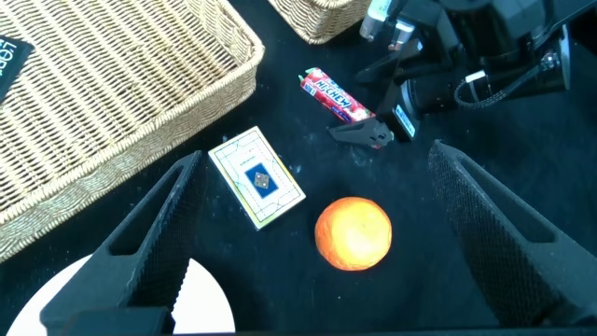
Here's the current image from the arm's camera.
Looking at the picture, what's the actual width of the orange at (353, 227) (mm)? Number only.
70
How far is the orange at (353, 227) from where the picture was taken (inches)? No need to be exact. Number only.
10
